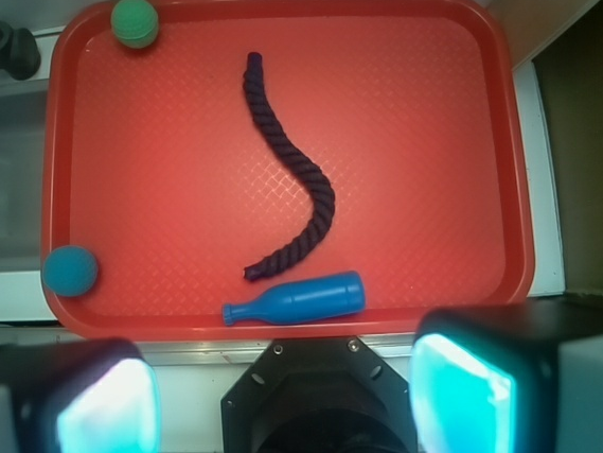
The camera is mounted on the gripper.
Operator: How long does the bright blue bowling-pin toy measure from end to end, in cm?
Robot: 11.1 centimeters
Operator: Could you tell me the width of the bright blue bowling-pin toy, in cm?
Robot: 3.2 centimeters
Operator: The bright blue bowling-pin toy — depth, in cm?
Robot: 26.8 centimeters
